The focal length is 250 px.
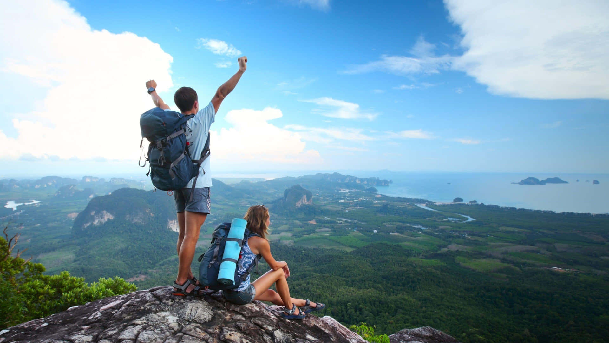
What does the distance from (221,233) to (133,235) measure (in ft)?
306

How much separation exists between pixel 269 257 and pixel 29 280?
6.67 metres

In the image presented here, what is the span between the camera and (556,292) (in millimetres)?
36219

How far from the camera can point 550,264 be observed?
50.5m

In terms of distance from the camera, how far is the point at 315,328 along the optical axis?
150 inches

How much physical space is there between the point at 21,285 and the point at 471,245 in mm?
77538

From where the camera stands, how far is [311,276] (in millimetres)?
39938

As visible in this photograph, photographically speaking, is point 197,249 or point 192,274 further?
point 197,249

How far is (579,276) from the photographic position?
144 feet

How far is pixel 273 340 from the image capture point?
3.13m

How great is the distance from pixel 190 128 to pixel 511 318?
41.6m

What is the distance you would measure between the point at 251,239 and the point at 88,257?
75.1m

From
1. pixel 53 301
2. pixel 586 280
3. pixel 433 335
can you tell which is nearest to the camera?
pixel 53 301

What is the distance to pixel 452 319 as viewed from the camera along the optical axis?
2656 centimetres

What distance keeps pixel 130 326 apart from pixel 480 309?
40023mm

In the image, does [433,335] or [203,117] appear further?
[433,335]

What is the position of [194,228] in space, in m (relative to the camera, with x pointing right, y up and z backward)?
(-1.39, -0.72, -3.18)

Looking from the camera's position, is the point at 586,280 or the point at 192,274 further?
the point at 586,280

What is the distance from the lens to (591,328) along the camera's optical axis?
90.2 ft

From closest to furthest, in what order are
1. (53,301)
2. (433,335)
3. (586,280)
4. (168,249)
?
(53,301) < (433,335) < (586,280) < (168,249)

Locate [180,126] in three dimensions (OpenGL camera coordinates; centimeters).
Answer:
(-149, 54, -300)

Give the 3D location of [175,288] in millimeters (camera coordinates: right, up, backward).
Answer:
(-1708, -1548, -3340)

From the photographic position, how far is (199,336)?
9.06ft
